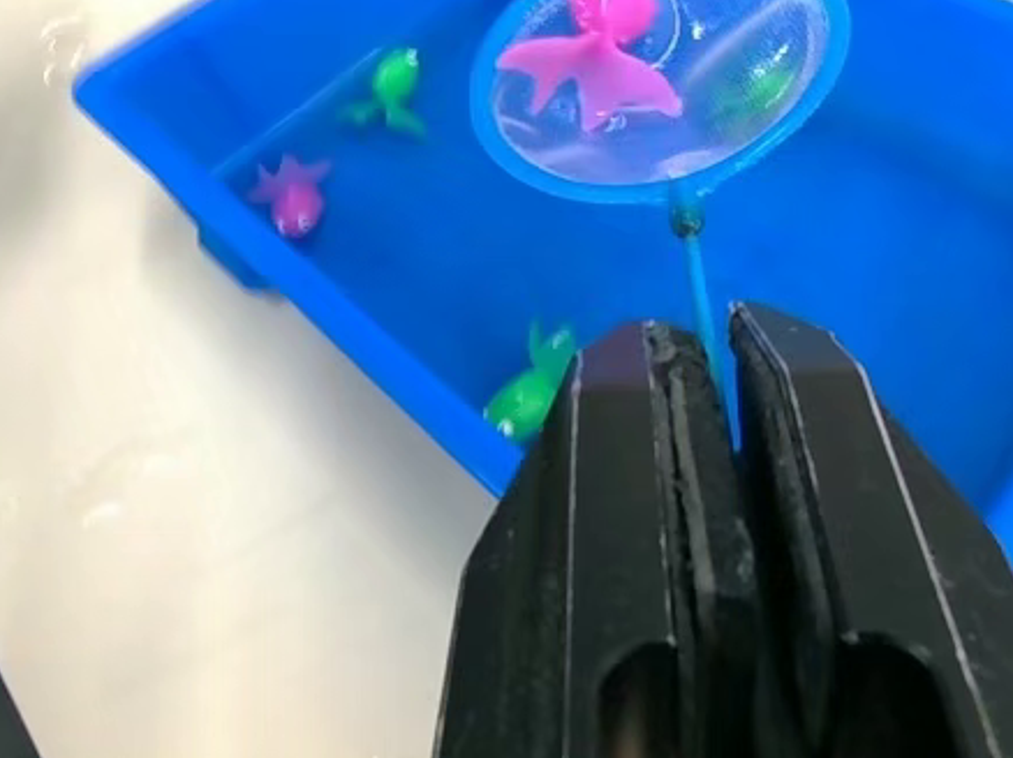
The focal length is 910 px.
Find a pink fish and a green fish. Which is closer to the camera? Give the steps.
Pink fish: at (614, 3), depth: about 20.1 cm
Green fish: at (521, 405), depth: about 26.0 cm
Depths: 20.1 < 26.0
Answer: pink fish
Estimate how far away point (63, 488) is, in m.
0.30
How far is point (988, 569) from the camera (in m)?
0.06
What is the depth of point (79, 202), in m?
0.38
